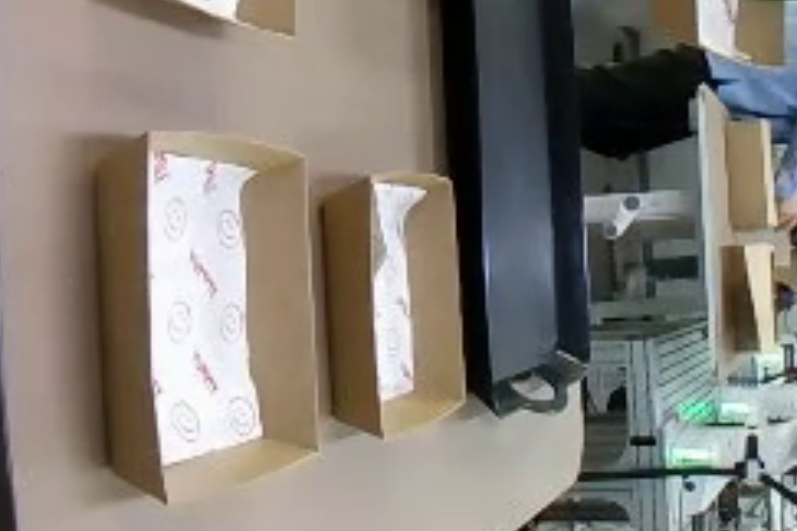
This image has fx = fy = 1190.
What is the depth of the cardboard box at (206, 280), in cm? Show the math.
True span: about 15.9 cm
Endpoints: (200, 134), (215, 494)
Span in pixels = sqrt((215 - 200)^2 + (494 - 134)^2) = 360 px
Depth = focal length * true span / span in pixels = 1190 * 15.9 / 360 = 52.6 cm
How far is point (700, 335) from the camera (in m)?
2.801
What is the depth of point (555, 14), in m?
1.056
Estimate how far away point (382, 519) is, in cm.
70.8
